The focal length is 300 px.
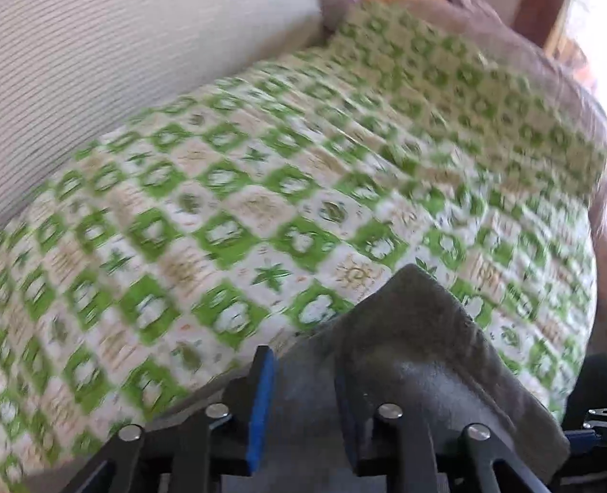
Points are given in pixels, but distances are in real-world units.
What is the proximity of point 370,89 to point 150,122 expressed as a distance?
281 millimetres

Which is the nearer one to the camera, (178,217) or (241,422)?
(241,422)

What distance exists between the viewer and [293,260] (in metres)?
0.210

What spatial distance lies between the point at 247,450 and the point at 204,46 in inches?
18.00

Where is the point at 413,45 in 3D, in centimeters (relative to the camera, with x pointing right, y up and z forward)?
(18.1, 34.3, 38.8)

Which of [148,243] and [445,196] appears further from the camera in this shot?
[445,196]

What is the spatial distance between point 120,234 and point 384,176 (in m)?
0.234

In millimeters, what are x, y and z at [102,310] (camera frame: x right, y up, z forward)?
(-145, -42, 174)

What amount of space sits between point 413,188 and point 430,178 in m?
0.028

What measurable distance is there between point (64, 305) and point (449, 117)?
18.58 inches

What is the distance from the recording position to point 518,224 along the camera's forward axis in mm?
252

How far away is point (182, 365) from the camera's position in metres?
0.165

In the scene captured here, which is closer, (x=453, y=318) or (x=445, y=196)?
(x=453, y=318)

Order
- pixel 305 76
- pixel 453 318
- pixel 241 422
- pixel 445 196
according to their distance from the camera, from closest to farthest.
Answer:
pixel 241 422, pixel 453 318, pixel 445 196, pixel 305 76

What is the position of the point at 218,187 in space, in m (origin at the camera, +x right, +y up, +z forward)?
(-0.070, 0.049, 0.234)

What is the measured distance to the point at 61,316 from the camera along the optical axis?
0.544 ft

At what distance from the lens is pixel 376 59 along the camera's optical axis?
15.87 inches

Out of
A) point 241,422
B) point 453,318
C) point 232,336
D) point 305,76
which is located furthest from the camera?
point 305,76

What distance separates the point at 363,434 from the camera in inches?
2.57

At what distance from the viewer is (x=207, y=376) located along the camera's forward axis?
0.539 ft

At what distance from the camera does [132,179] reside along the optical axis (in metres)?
0.230

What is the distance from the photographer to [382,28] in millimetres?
400

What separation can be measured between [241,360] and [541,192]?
39.4 centimetres
